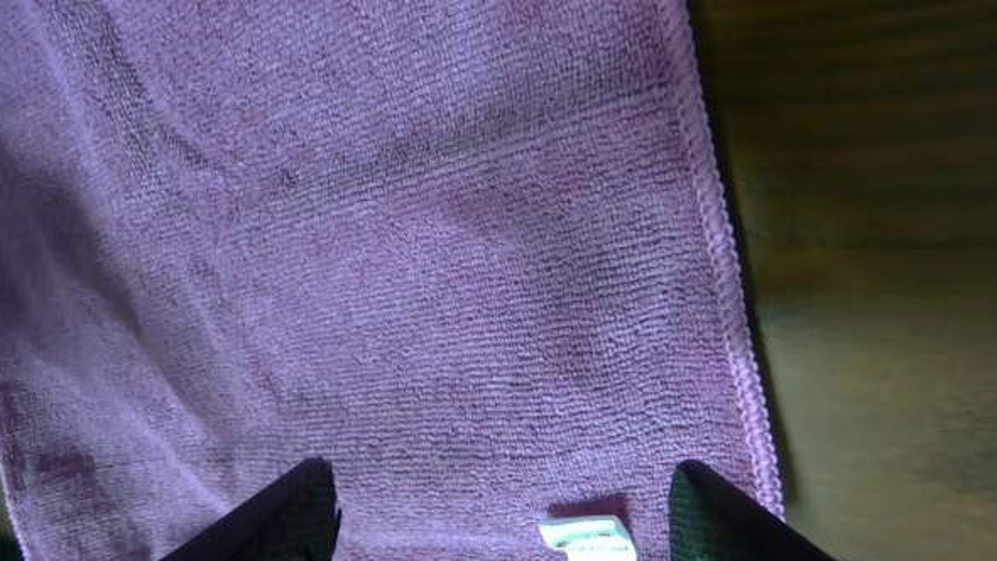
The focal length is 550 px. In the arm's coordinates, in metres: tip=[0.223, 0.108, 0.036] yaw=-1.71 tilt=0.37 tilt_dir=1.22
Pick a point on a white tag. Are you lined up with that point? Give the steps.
White tag: at (593, 539)
Where the gripper would land: (565, 378)
Error right in the image ≈ 0.010 m
Error up in the image ≈ -0.046 m
Image right, in the arm's axes = (cos(yaw), sin(yaw)) = (cos(-1.71), sin(-1.71)) = (-0.139, -0.990)
Image up, in the arm's axes = (-sin(yaw), cos(yaw)) = (0.990, -0.139)
Move = error right × image right + error up × image up = 0.010 × (-0.139, -0.990) + (-0.046) × (0.990, -0.139) = (-0.047, -0.004) m
Goal = tip + move = (0.223, 0.108) + (-0.047, -0.004) = (0.176, 0.104) m
Length of the move = √((-0.047)² + (-0.004)²) = 0.047 m
Lined up (within 0.02 m)? 0.047 ≥ 0.02, so no
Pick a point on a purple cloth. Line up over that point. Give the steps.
Purple cloth: at (345, 230)
Where the gripper would land: (565, 378)
Error right in the image ≈ -0.063 m
Error up in the image ≈ 0.032 m
Image right, in the arm's axes = (cos(yaw), sin(yaw)) = (cos(-1.71), sin(-1.71)) = (-0.139, -0.990)
Image up, in the arm's axes = (-sin(yaw), cos(yaw)) = (0.990, -0.139)
Move = error right × image right + error up × image up = -0.063 × (-0.139, -0.990) + 0.032 × (0.990, -0.139) = (0.040, 0.058) m
Goal = tip + move = (0.223, 0.108) + (0.040, 0.058) = (0.263, 0.166) m
Length of the move = √(0.040² + 0.058²) = 0.070 m
Already lined up (within 0.02 m)? 0.070 ≥ 0.02, so no
